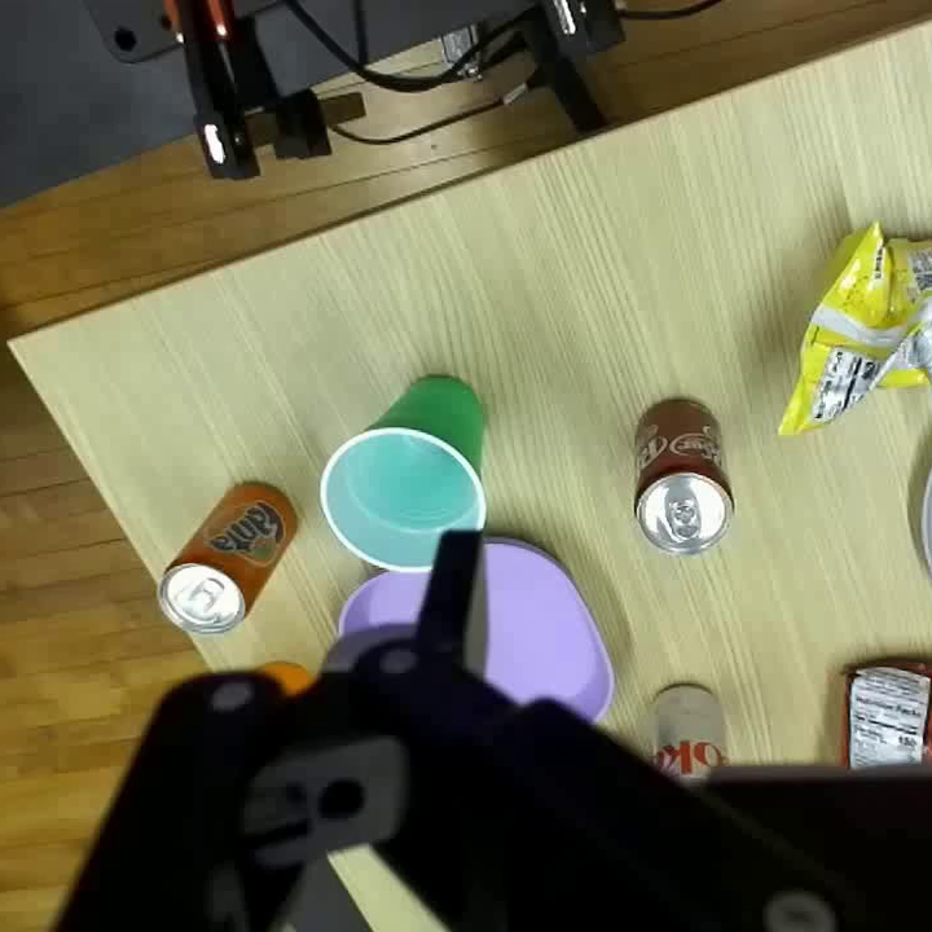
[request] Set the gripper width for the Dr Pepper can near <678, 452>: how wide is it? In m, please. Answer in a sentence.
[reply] A gripper closing on the Dr Pepper can near <678, 452> needs an opening of about 0.051 m.
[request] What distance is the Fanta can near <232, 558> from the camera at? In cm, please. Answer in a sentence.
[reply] Along the camera's viewing axis, the Fanta can near <232, 558> is 59.9 cm out.
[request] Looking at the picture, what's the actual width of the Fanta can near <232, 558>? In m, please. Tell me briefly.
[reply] The Fanta can near <232, 558> has a width of 0.054 m.
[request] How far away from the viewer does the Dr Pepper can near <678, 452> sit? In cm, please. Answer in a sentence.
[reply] The Dr Pepper can near <678, 452> has a depth from the camera of 55.2 cm.
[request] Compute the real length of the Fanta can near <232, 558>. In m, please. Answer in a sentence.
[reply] The maximum extent of the Fanta can near <232, 558> is roughly 0.114 m.
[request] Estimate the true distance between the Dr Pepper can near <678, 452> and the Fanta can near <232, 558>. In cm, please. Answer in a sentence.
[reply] The direct distance between the Dr Pepper can near <678, 452> and the Fanta can near <232, 558> works out to 28.8 cm.
